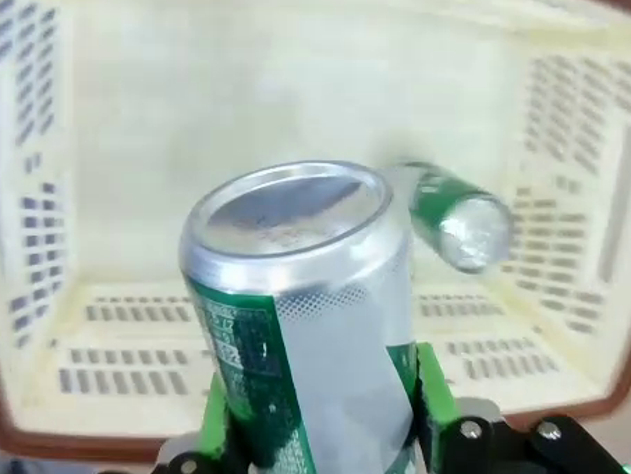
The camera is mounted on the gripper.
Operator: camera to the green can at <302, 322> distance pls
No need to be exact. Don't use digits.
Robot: Ten centimetres.
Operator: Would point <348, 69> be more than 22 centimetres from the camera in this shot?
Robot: Yep.
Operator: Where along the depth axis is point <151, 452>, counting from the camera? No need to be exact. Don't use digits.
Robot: Twenty-two centimetres.
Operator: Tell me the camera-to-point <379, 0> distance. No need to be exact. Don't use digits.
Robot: Thirty-six centimetres.
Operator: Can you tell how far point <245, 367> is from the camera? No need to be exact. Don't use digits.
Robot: Eleven centimetres.
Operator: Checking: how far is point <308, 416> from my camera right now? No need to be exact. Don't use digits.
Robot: Eleven centimetres.
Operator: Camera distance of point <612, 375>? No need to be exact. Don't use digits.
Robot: Twenty-eight centimetres.
